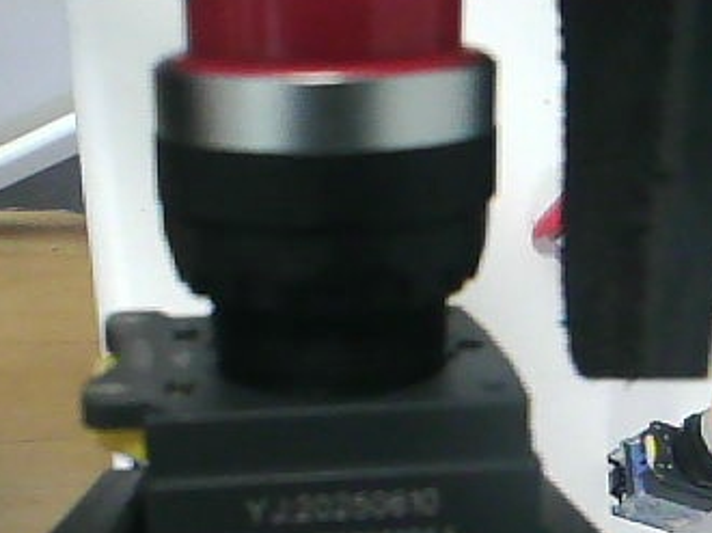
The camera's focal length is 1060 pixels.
The surface at (139, 408) or the surface at (536, 320): which one is farther away from the camera?
The surface at (536, 320).
Say the depth of the surface at (682, 65). No need to be exact.
10 cm.
I'm checking: the surface at (316, 417) further than 6 cm from the camera? True or false?
True.
How far do you reckon the surface at (158, 309) is from the surface at (316, 417)? No need to be exact.
34 cm.
How far is it from the surface at (234, 264) over to the surface at (423, 316)? No need to be exact.
2 cm.
Say the depth of the surface at (158, 309). No need to be exact.
42 cm.
